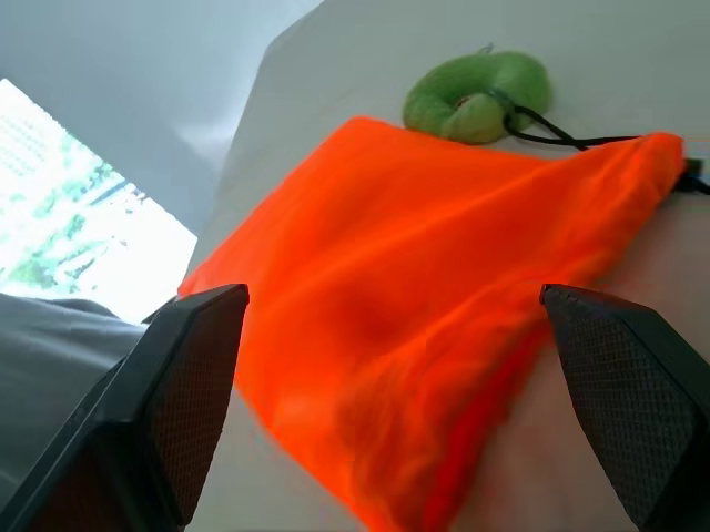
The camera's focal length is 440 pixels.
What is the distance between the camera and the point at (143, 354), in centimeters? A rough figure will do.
7 centimeters
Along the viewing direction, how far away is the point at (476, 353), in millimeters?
111 millimeters
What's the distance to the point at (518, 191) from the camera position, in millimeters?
140 millimeters
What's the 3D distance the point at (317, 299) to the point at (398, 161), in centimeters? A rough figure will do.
9 centimeters
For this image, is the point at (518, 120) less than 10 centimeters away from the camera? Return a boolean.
false
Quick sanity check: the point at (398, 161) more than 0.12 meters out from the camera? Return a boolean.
true
